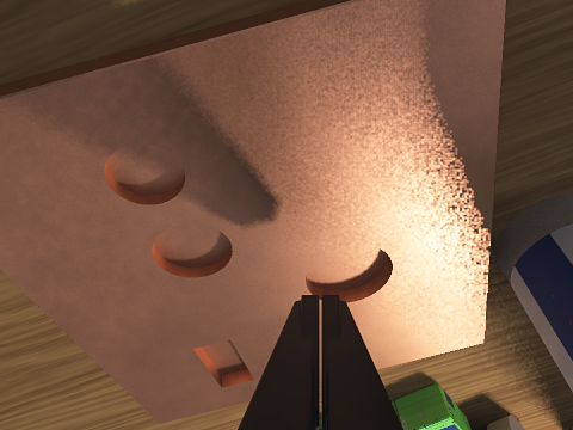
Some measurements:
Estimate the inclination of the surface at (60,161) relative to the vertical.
90°.
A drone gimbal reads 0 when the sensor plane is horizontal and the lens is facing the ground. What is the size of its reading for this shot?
42°.
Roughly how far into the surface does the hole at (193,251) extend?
5 mm.
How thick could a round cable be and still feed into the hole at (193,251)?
26 mm.
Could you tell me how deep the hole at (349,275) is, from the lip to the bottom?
6 mm.
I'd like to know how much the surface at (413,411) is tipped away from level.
90°.
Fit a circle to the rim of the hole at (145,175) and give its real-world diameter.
22 mm.
